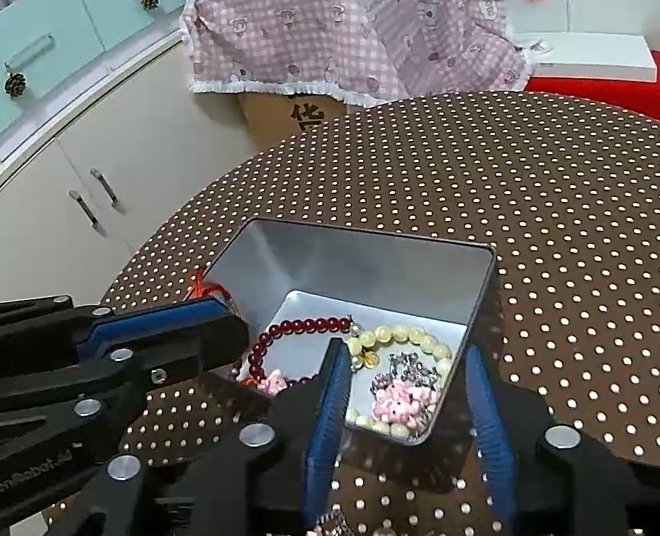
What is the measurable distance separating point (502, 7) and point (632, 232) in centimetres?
114.3

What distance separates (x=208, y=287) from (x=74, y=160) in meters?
0.809

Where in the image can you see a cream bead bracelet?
[408, 338]

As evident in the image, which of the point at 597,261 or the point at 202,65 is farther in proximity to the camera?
the point at 202,65

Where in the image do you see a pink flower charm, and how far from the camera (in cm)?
(401, 404), 21.0 cm

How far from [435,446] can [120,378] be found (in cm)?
10.4

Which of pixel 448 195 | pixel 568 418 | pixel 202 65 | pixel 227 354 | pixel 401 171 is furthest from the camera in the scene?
pixel 202 65

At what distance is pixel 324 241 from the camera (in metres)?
0.237

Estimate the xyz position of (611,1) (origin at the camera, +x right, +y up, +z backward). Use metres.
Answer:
(0.875, 0.862, -1.043)

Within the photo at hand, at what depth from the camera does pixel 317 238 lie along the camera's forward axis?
0.238 metres

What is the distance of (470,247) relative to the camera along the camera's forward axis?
0.187m

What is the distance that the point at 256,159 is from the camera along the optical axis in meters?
0.458

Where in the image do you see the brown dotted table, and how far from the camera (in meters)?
(626, 277), 0.219 meters

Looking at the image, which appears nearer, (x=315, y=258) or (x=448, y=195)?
(x=315, y=258)

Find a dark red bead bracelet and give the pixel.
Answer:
(292, 327)

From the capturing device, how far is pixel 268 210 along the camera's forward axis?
1.258 ft

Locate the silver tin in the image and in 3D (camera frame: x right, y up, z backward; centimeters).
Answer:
(364,240), at (1.7, 1.4, -21.9)

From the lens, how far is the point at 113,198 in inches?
36.71

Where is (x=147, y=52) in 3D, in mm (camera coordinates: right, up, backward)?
(-473, 515, -958)

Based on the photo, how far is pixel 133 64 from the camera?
3.024ft

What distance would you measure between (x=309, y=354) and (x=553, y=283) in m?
0.148

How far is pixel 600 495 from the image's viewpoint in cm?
5.7
